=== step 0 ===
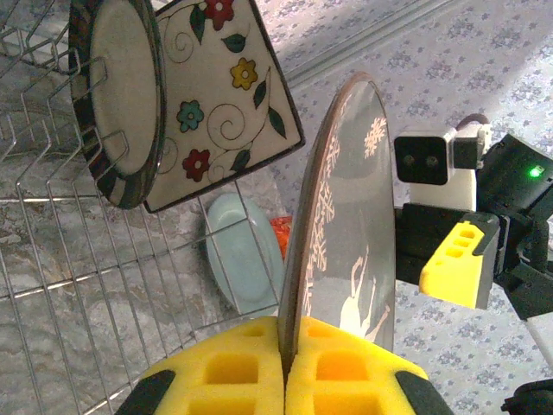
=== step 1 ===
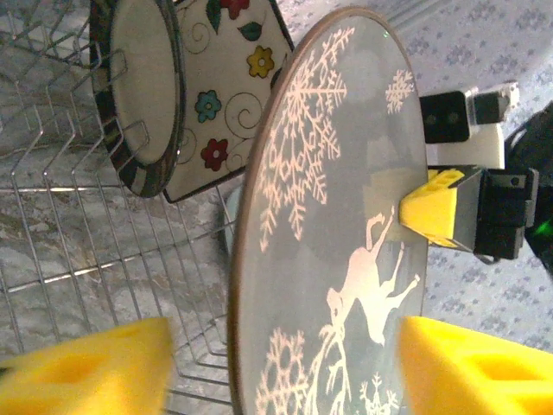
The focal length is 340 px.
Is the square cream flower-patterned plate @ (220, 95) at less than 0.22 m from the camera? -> No.
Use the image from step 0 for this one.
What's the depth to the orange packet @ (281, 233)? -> Roughly 0.695 m from the viewpoint.
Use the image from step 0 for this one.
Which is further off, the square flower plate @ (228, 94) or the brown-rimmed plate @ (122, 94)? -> That would be the square flower plate.
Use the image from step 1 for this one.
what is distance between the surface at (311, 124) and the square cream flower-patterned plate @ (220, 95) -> roughly 0.311 m
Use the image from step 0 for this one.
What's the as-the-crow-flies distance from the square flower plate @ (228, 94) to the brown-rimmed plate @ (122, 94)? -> Best guess: 0.109 m.
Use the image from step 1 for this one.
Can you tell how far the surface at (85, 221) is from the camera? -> It's about 0.347 m away.
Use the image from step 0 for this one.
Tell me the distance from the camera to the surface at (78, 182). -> Roughly 0.375 m from the viewpoint.
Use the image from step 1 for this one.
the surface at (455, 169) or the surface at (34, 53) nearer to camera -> I'd say the surface at (455, 169).
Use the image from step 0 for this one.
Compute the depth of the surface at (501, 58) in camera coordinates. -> Its depth is about 0.682 m.
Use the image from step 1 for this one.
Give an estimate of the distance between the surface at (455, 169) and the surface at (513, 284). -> Looks like 0.638 m.
